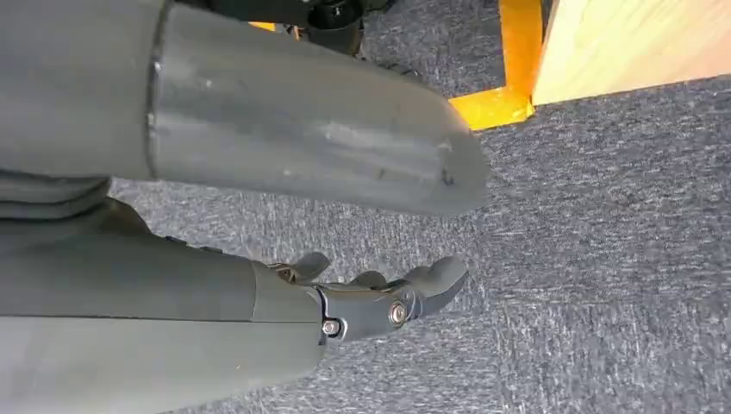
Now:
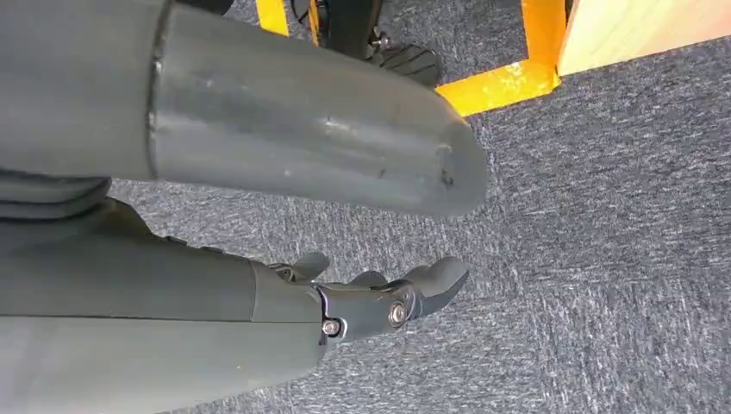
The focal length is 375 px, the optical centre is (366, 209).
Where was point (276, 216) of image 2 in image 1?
[255, 221]
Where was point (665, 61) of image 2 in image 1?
[630, 100]
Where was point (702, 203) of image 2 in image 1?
[656, 234]
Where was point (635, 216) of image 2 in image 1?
[596, 243]
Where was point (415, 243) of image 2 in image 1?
[390, 256]
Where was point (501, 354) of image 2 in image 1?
[465, 367]
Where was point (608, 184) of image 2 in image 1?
[573, 211]
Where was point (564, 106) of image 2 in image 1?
[536, 134]
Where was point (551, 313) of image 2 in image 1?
[514, 330]
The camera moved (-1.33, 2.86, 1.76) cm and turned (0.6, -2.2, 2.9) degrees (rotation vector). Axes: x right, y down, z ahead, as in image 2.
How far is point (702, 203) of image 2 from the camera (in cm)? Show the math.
Same point in image 1: (656, 234)
Lens distortion: small
Without the rotation = (656, 234) rotated by (-0.6, 2.2, -2.9) degrees = (681, 223)
Disparity in x = 681 − 702 = -21 px
Pixels from centre = 681 − 366 = 315 px
Depth = (focal length × move right − pixels from centre × move ahead) ÷ disparity = (375 × (-1.33) − 315 × 1.76) ÷ (-21) = (-498.75 − 554.4) ÷ (-21) = -1053.15 ÷ (-21) = 50.2 cm
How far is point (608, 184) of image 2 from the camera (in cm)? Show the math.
Same point in image 1: (573, 211)
Lens distortion: small
Without the rotation = (573, 211) rotated by (-0.6, 2.2, -2.9) degrees = (592, 204)
Disparity in y = 204 − 184 = 20 px
Pixels from centre = 204 − 209 = -5 px
Depth = (focal length × move down − pixels from centre × move ahead) ÷ disparity = (375 × 2.86 − (-5) × 1.76) ÷ 20 = (1072.5 − (-8.8)) ÷ 20 = 1081.3 ÷ 20 = 54.1 cm
